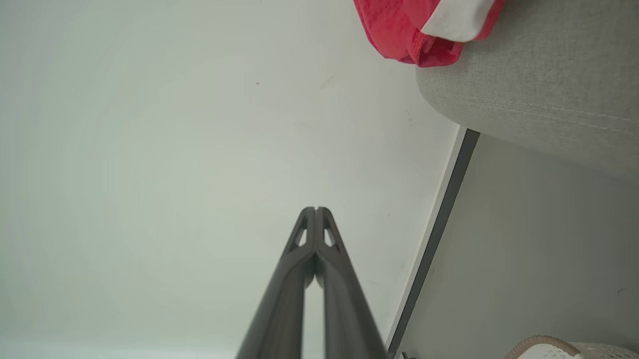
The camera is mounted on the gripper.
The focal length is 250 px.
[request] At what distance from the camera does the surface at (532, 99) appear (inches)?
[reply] 6.9 inches
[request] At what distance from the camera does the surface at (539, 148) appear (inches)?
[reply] 8.6 inches
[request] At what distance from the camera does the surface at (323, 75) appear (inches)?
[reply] 22.3 inches
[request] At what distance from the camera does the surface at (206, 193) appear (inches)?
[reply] 26.7 inches
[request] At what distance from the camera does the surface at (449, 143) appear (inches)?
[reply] 25.8 inches
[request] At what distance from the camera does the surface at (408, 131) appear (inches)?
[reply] 25.0 inches
